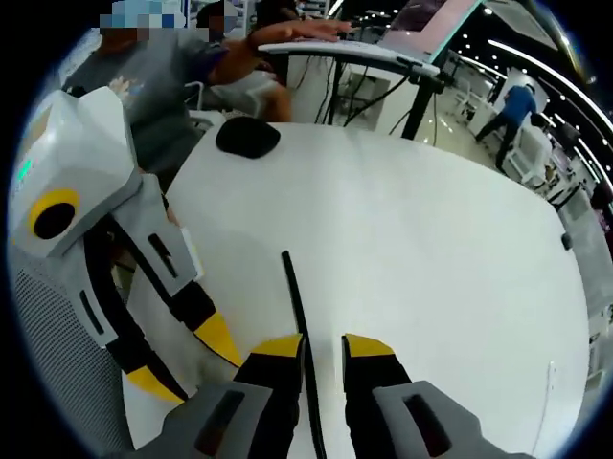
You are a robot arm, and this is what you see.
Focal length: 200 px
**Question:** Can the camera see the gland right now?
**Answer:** nope

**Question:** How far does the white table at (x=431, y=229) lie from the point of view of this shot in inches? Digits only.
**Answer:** 8.5

